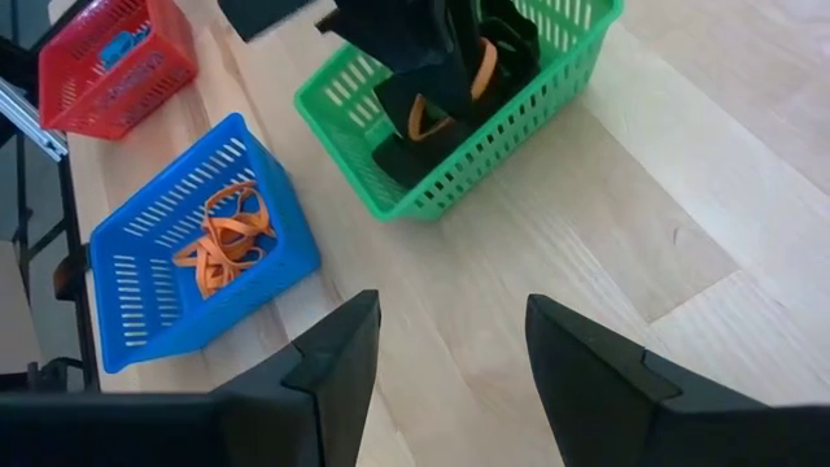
Along the direction of approach, how far does the blue basket at pixel (145, 278) lie ahead of the tips? [meters] Use a full sentence.
=> The forward offset of the blue basket at pixel (145, 278) from the gripper's fingertips along the gripper's pointing direction is 0.187 metres.
Vertical misalignment, gripper frame, to the green basket at pixel (335, 101): how much and which way? [meters] Use a full sentence.
=> The up/down move of the end effector in its own frame that lines it up with the green basket at pixel (335, 101) is 0.042 metres up.
Are my fingertips within 0.9 metres of the red basket at pixel (99, 99)?
=> Yes
Can you see if the green basket at pixel (335, 101) is left of the fingertips?
=> Yes
In which lateral direction, left or right, does the blue basket at pixel (145, 278) sit relative to the gripper? Use a full sentence.
=> Measured against the claw, the blue basket at pixel (145, 278) lies left.
Tell me the distance from the viewpoint to the green basket at pixel (335, 101). [meters] Use a full sentence.
=> The green basket at pixel (335, 101) lies at roughly 0.261 metres from the camera.
